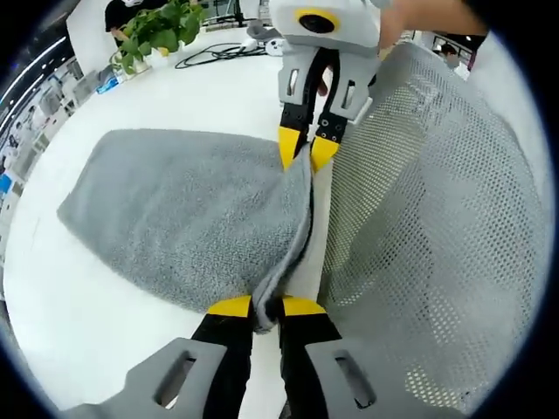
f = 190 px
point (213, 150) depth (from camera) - 0.20 metres
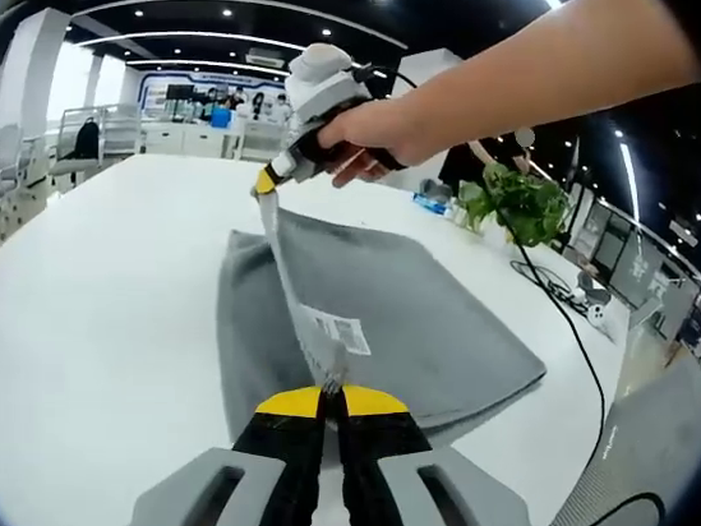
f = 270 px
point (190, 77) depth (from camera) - 4.37 metres
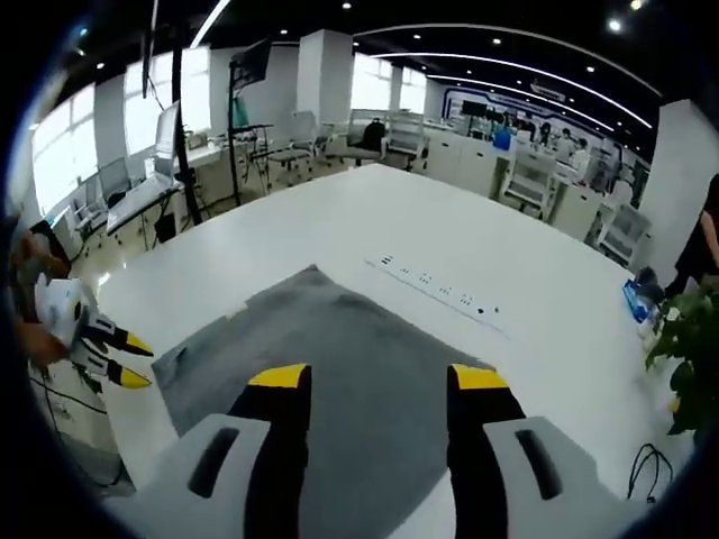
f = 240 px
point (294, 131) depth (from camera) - 2.94 metres
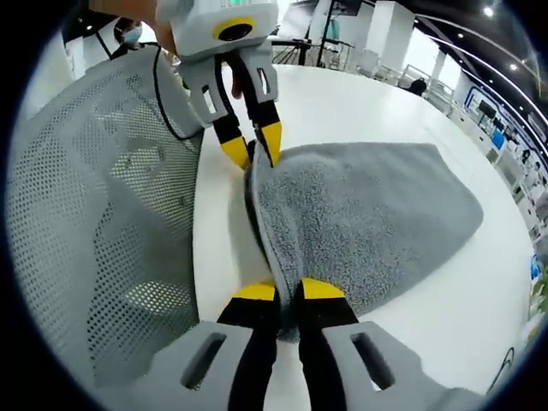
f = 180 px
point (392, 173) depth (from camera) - 0.20 metres
